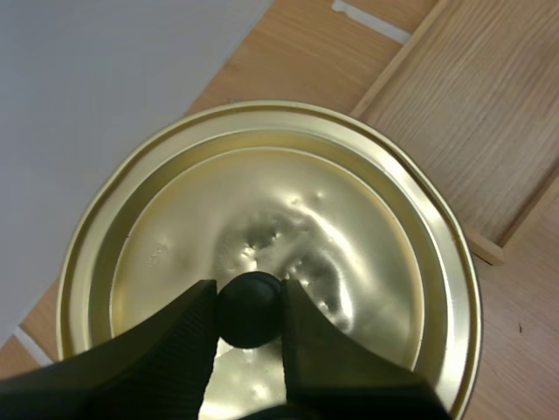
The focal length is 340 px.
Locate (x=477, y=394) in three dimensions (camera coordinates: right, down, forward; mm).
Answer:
(140, 136, 246)

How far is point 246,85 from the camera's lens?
0.335 metres

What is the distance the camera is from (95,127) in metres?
0.364

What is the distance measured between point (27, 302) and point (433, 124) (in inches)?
16.40

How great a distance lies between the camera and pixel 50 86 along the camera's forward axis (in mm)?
389

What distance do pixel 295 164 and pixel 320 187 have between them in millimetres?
14

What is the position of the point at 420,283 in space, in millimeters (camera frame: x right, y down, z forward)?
(54, 30, 137)

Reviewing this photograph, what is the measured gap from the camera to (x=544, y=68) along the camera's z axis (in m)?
0.273

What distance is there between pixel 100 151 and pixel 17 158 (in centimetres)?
11.0

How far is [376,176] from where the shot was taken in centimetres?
13.9

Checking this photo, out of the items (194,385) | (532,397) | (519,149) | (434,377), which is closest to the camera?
(194,385)

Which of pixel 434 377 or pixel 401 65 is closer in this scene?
pixel 434 377

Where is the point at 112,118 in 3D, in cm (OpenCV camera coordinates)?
(-18.6, -9.7, 36.1)

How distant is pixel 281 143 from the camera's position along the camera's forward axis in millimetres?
145

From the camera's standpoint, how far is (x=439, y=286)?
0.130 metres

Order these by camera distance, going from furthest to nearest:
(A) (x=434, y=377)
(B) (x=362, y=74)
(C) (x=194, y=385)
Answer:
(B) (x=362, y=74) > (A) (x=434, y=377) > (C) (x=194, y=385)

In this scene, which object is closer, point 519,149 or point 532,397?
point 532,397

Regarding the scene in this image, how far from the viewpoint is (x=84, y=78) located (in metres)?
0.381

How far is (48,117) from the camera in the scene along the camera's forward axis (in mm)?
380

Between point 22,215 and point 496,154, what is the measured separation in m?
0.462

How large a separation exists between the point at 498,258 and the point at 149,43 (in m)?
0.394

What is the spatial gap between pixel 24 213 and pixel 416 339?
0.404m

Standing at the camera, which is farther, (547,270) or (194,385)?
(547,270)
